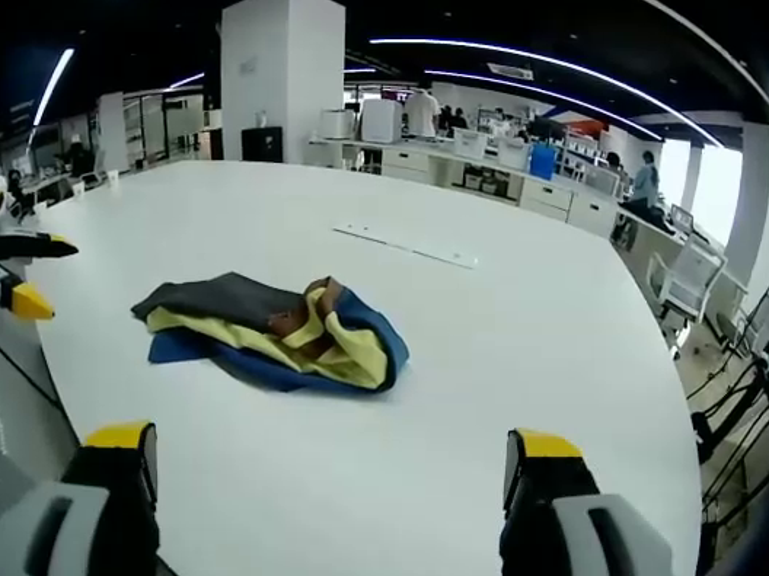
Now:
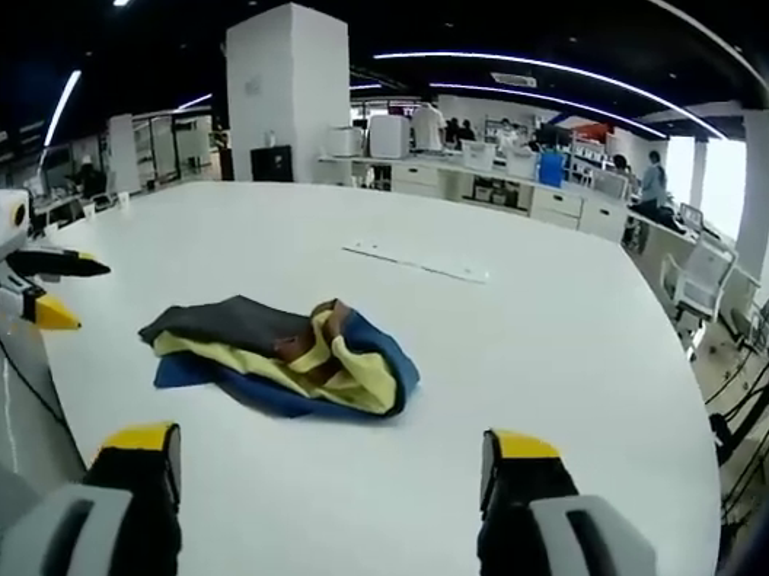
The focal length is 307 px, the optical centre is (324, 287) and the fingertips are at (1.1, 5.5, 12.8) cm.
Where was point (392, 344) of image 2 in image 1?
[384, 321]
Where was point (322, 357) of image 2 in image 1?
[316, 332]
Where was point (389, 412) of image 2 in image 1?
[380, 387]
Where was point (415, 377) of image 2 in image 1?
[405, 354]
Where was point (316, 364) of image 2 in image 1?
[310, 339]
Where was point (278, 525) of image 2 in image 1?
[273, 499]
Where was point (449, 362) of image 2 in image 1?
[439, 343]
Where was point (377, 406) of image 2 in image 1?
[369, 381]
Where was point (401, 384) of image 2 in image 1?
[392, 360]
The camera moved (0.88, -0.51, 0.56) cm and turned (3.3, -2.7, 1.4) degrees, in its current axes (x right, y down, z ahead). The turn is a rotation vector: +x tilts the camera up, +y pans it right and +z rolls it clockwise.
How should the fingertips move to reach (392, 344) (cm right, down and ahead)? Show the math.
Same point in image 1: (384, 321)
Lens distortion: small
With the camera's turn undone = (384, 321) rotated by (-3.3, 2.7, -1.4) degrees = (401, 338)
Shift in x = 401 - 392 = 9 px, too small to triangulate
Estimated depth ≈ 28.7 cm
Right of the camera ≈ 6.5 cm
Down from the camera ≈ 5.4 cm
Offset = (right, down, depth) - fingertips = (6.5, 5.4, 28.7) - (1.1, 5.5, 12.8) = (5.4, -0.1, 15.9) cm
If I closed now, would that point be between the fingertips? no
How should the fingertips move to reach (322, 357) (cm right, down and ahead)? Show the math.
Same point in image 1: (316, 332)
Lens distortion: too large to triangulate
Estimated depth ≈ 29.0 cm
Right of the camera = (x - centre x) · depth / focal length = (322 - 324) · 29.0 / 307 = -0.2 cm
Down from the camera = (y - centre y) · depth / focal length = (357 - 287) · 29.0 / 307 = 6.6 cm
Offset = (right, down, depth) - fingertips = (-0.2, 6.6, 29.0) - (1.1, 5.5, 12.8) = (-1.3, 1.1, 16.2) cm
If I closed now, would that point be between the fingertips? no
